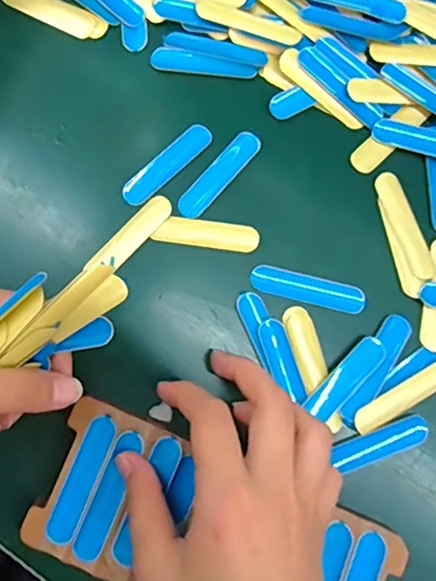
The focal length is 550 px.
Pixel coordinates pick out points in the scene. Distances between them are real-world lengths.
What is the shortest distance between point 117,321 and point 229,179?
103mm

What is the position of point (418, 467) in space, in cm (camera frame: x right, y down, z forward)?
(10.3, 9.1, 31.7)

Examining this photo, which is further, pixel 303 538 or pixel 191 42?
pixel 191 42

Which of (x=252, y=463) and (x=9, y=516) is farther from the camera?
(x=9, y=516)

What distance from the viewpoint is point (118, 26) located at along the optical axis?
0.312 metres

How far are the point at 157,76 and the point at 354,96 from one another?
11.6 cm

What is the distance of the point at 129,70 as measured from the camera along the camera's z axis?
0.314 m

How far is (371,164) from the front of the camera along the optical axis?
0.324 meters

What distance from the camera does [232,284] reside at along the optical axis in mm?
311

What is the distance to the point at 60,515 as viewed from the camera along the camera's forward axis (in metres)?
0.277

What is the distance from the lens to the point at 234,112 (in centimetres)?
31.8

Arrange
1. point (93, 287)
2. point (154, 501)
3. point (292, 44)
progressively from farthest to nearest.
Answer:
point (292, 44) → point (154, 501) → point (93, 287)

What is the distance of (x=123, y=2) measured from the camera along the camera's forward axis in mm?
311

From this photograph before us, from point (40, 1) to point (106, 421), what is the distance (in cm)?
24.9

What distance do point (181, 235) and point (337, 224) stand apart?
0.295ft

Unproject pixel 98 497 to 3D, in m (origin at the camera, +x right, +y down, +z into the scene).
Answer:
(-0.060, 0.101, 0.280)

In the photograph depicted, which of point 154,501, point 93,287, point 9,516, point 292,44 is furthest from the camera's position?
point 292,44

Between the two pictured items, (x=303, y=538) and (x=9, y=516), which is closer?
(x=303, y=538)

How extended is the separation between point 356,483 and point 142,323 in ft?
0.454

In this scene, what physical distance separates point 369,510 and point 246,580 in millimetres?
112

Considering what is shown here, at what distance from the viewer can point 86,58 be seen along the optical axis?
31.2cm

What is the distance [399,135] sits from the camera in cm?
32.4

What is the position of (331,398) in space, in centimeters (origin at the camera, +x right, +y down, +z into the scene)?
(5.8, 5.5, 30.6)
